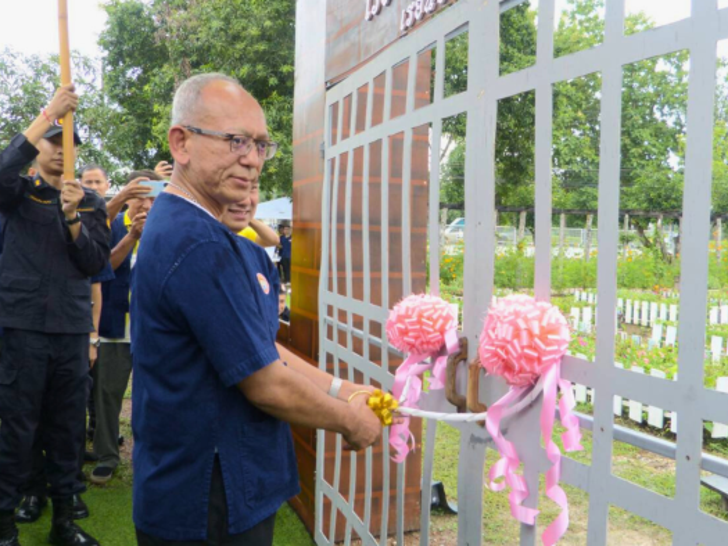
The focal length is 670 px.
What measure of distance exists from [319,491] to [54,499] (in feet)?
4.46

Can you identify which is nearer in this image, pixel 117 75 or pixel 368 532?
pixel 368 532

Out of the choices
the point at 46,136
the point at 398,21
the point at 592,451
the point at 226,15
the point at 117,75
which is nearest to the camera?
the point at 592,451

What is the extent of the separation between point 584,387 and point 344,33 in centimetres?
244

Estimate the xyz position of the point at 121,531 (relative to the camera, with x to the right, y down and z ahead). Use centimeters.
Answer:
(-137, 147, 389)

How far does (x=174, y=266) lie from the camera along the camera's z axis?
1.56m

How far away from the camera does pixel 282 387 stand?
161 centimetres

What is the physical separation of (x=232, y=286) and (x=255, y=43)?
41.4 feet

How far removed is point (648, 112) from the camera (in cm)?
139

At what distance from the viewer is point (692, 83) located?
4.10ft

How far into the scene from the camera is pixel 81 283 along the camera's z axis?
3.47 meters

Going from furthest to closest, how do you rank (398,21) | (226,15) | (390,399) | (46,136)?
(226,15)
(46,136)
(398,21)
(390,399)

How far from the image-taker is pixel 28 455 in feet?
11.0

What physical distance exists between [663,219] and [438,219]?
0.96 metres

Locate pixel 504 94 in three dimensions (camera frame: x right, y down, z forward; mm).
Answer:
(393, -499, 1854)

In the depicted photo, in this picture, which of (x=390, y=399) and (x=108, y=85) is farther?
(x=108, y=85)

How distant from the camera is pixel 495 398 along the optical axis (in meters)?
1.90

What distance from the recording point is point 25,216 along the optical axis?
10.9 ft

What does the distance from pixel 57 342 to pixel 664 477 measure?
9.37 feet

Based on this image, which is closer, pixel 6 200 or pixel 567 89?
pixel 567 89

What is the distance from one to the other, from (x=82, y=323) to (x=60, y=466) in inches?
29.0

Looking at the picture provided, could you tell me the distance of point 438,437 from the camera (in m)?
3.01

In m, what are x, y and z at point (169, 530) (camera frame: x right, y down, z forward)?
(-0.47, 0.63, 1.66)
